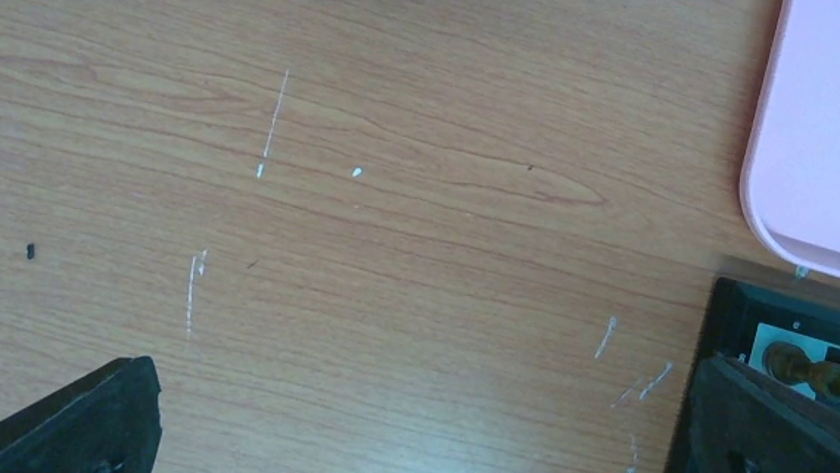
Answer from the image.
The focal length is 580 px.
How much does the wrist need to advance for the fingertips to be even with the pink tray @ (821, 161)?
Close to 16.9cm.
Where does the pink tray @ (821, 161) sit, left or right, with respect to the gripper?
Right for the pink tray @ (821, 161).
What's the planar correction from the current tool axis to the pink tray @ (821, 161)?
Go 18.0cm right and 2.7cm down.
